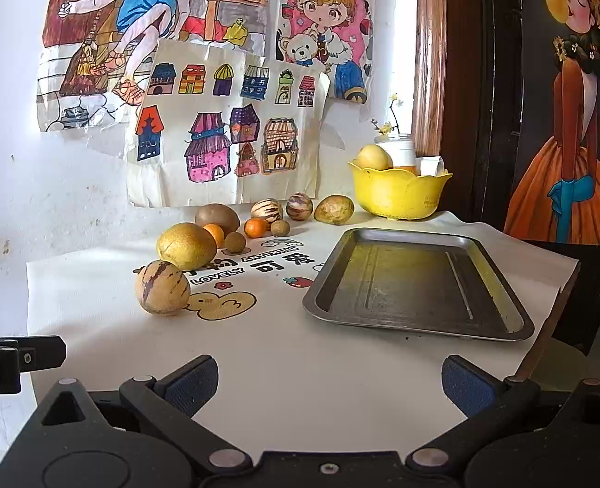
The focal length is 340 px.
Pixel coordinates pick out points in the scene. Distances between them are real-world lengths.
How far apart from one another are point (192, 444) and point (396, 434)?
0.480 feet

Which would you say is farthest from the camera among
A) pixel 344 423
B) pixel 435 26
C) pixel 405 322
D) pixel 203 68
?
pixel 435 26

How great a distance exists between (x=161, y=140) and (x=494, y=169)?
0.834 meters

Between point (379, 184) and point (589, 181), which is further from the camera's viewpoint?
point (589, 181)

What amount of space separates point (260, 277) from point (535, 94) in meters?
0.969

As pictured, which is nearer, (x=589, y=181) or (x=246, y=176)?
(x=246, y=176)

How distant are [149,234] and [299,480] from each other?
520 mm

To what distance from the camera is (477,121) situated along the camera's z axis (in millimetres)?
805

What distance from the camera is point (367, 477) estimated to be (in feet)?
0.155

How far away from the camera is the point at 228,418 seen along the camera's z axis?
17.7 cm

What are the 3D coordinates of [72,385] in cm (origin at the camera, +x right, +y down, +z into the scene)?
(-6.3, 3.6, 7.3)

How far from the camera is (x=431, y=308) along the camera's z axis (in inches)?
12.23

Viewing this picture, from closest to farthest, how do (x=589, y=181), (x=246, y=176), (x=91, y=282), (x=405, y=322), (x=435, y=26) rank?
(x=405, y=322) → (x=91, y=282) → (x=246, y=176) → (x=435, y=26) → (x=589, y=181)

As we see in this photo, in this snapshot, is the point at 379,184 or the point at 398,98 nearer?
the point at 379,184

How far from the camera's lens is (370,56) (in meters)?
0.698

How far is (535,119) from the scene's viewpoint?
0.805m

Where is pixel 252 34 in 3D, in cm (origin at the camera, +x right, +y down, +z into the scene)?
(-8.8, -36.2, 51.6)

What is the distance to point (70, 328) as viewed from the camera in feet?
0.823

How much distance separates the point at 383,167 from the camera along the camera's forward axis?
609 millimetres

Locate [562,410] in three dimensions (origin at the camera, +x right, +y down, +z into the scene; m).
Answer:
(0.060, 0.037, 0.055)

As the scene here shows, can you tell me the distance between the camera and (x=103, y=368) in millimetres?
208

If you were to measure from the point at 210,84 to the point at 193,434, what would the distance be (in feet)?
1.760

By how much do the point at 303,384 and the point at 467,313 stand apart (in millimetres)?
182
